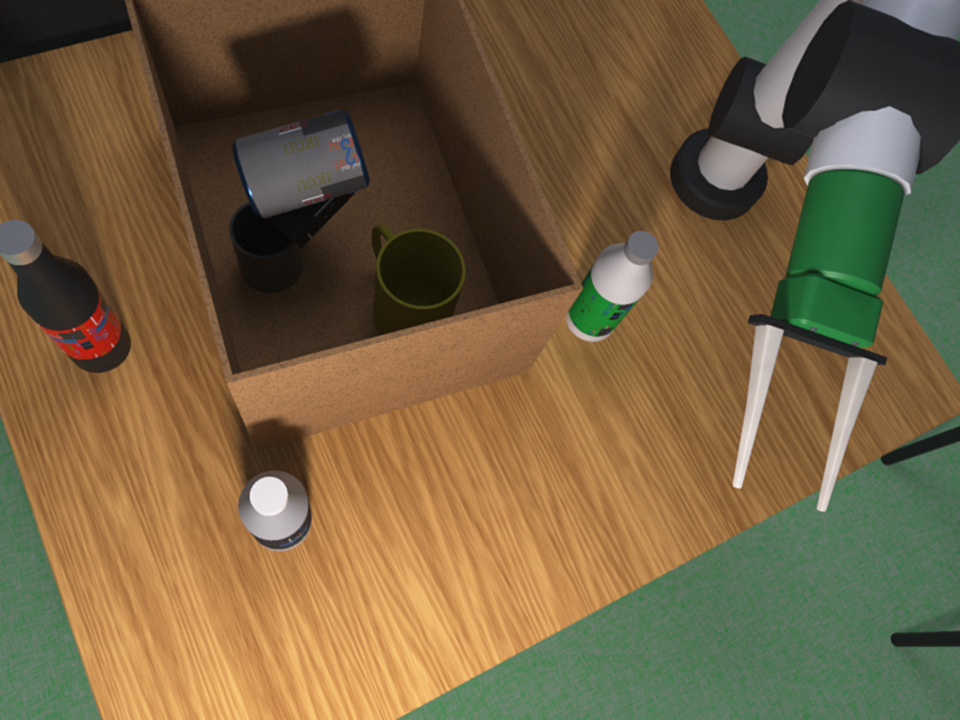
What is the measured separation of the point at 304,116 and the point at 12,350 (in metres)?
0.409

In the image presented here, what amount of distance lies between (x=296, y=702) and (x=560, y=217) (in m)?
0.597

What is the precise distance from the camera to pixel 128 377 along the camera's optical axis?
2.671 ft

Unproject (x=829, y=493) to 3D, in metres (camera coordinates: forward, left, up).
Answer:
(0.541, -0.237, -0.090)

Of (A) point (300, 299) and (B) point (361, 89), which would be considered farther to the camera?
(B) point (361, 89)

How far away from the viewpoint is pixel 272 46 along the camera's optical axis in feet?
2.790

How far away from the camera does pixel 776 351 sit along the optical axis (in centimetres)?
52.6

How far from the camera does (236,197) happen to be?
0.898 meters

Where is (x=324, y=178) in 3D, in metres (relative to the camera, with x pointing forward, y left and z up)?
(0.721, 0.140, 0.164)

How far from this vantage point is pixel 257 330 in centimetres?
84.9

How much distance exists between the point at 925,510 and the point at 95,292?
5.623 ft

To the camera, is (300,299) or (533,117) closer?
(300,299)

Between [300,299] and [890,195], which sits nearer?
[890,195]

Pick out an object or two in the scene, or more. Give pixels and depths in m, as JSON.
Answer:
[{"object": "bottle", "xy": [613, 287], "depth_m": 0.791}]

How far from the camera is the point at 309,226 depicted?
0.778 meters

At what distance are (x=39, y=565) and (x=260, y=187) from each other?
3.513ft

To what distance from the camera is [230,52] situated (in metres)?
0.838

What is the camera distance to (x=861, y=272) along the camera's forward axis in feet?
1.692
